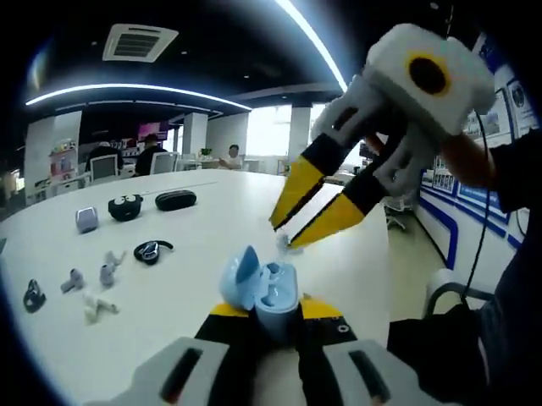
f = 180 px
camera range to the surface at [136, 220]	0.24 meters.
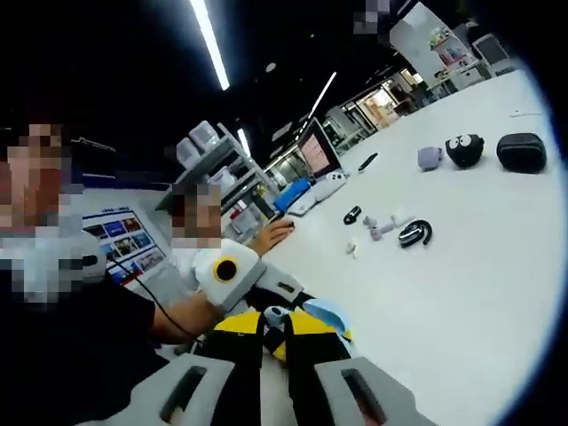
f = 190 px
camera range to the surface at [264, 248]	0.60 meters.
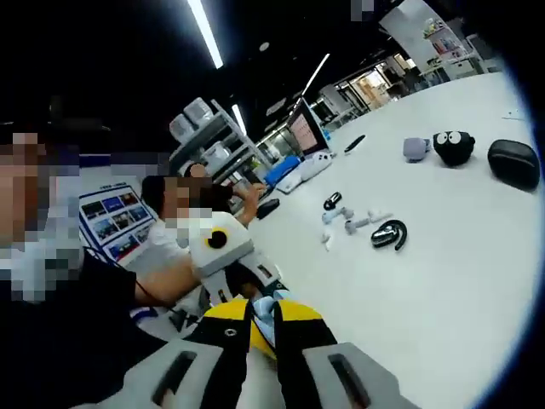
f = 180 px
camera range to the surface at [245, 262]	0.22 meters.
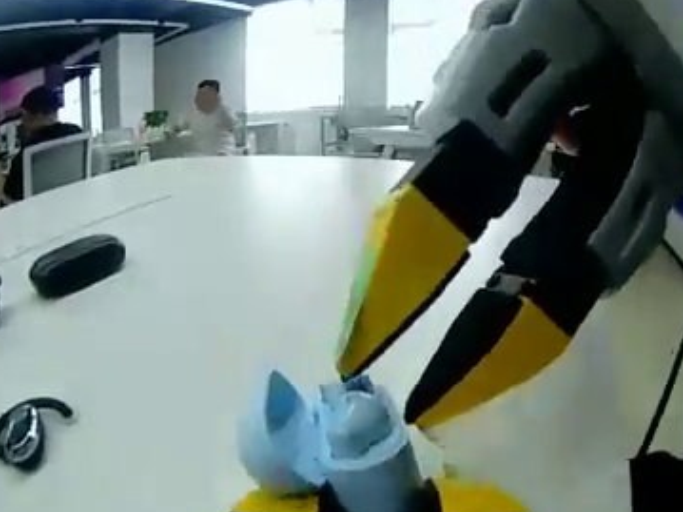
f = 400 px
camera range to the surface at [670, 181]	0.09 meters.
